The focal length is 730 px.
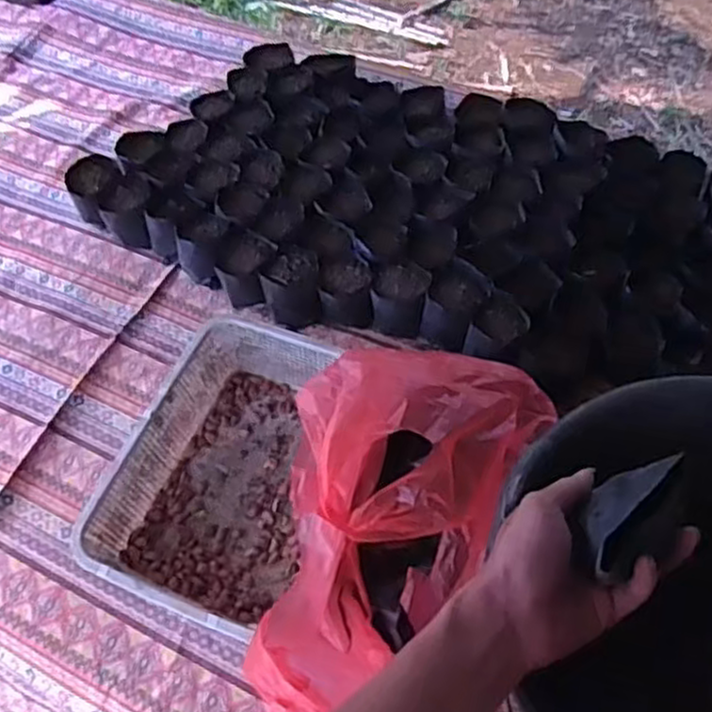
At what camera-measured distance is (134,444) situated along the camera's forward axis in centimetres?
70.0

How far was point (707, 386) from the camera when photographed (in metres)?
0.559

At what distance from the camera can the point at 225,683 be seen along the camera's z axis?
657 millimetres

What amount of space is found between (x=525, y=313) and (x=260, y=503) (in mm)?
337

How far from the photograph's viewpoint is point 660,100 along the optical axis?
99.12 inches

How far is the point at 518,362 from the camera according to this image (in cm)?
74.8

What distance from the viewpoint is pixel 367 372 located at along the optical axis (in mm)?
573

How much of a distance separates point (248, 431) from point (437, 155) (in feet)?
1.351

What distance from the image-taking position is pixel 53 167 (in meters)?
1.036

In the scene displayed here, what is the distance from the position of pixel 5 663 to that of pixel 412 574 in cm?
40.8

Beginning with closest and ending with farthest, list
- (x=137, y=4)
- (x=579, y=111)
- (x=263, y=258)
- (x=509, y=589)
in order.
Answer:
(x=509, y=589), (x=263, y=258), (x=137, y=4), (x=579, y=111)

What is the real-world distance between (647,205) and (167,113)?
0.686m

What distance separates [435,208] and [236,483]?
15.23 inches

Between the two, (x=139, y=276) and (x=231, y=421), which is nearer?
(x=231, y=421)

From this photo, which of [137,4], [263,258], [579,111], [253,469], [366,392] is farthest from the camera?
[579,111]

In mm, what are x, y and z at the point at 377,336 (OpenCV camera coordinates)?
(25, -23, 852)

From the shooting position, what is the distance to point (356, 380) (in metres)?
0.569

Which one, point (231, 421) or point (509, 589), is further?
point (231, 421)

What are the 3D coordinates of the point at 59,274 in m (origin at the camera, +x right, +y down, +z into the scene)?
(-0.375, -0.103, 0.923)

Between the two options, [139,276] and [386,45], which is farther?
[386,45]

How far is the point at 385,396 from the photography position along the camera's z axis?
0.568m

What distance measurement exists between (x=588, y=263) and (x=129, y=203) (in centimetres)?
54.9

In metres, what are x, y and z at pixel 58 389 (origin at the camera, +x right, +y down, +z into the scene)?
(-0.339, 0.038, 0.832)
